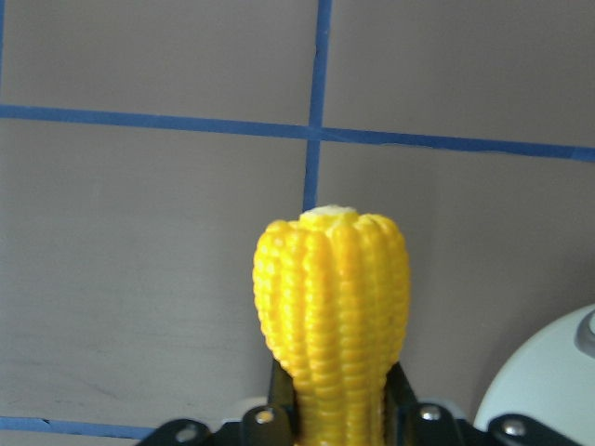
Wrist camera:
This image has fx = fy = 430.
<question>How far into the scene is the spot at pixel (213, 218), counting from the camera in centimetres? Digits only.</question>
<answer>32.2</answer>
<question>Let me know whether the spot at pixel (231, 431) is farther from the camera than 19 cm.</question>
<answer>no</answer>
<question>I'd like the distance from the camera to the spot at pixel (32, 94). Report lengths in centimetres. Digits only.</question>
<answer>31.6</answer>
